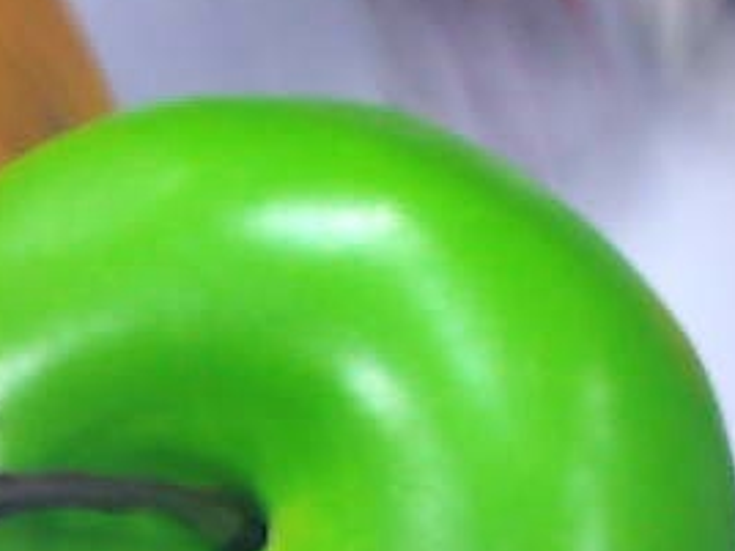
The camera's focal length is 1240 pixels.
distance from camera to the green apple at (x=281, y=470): 9.0 centimeters
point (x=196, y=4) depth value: 45.2 centimeters
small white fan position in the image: Small white fan not found
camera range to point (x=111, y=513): 9.1 centimeters
